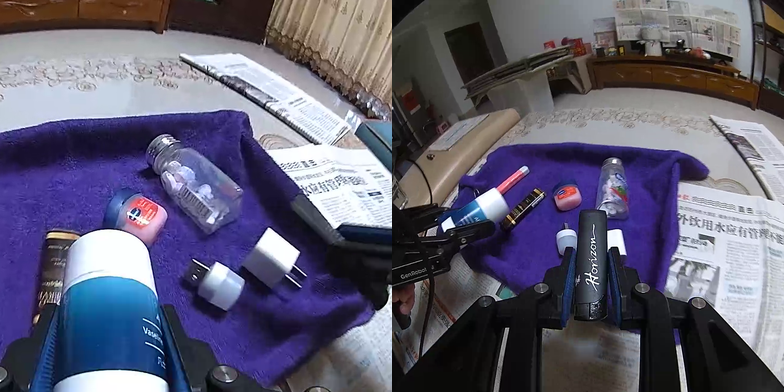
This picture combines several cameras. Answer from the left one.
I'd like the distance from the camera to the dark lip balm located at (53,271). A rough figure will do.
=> 16 cm
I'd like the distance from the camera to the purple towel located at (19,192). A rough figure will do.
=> 21 cm
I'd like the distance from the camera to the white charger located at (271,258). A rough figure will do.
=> 21 cm
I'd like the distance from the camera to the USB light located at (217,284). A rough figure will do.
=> 18 cm
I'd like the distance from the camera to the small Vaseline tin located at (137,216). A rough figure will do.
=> 20 cm
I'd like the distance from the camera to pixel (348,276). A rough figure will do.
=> 16 cm
